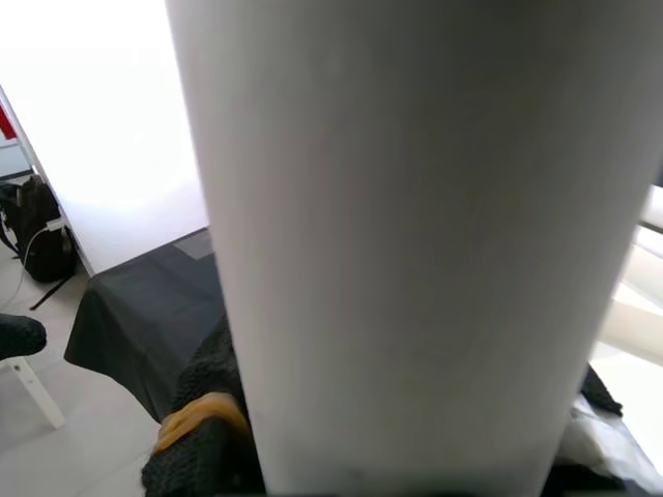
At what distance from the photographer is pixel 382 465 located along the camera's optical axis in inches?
2.42

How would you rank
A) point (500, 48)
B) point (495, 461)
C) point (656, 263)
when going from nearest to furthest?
point (500, 48), point (495, 461), point (656, 263)

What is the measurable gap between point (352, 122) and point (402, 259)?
1.6 cm

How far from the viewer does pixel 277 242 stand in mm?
50

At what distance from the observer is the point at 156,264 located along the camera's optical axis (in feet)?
1.50

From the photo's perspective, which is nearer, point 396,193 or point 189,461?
point 396,193

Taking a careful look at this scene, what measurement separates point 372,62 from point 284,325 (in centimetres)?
3.3

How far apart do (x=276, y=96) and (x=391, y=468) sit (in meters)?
0.05

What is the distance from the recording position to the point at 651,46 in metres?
0.04

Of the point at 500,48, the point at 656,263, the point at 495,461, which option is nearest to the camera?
the point at 500,48

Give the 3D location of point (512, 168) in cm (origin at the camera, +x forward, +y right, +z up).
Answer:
(4.1, 1.8, 0.8)

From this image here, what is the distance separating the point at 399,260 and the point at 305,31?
2.5 cm

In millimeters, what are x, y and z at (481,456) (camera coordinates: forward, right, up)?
(60, 22, -30)

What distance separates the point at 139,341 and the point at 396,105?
35.9cm

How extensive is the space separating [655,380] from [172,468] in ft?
0.99

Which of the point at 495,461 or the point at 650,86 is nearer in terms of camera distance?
the point at 650,86

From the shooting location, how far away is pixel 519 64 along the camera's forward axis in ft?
0.12

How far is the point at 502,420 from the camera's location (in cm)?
5.7

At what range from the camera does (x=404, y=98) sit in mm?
39

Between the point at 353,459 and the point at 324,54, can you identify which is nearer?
the point at 324,54

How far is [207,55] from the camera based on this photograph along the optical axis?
0.04 m

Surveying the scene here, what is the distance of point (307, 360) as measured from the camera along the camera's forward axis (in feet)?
0.18

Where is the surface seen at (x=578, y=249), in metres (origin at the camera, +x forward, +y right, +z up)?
(0.046, 0.028, 0.000)
